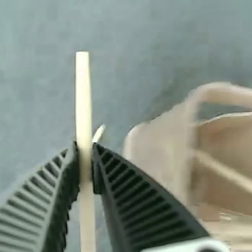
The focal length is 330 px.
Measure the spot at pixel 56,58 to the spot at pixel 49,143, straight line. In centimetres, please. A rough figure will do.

It comes to 8 centimetres.

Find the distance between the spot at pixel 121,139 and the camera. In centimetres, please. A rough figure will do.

Approximately 32 centimetres.

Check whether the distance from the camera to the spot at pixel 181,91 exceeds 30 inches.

No.

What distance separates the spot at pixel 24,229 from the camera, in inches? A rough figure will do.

3 inches or so.

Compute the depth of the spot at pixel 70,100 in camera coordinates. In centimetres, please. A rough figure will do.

It's 32 centimetres away.

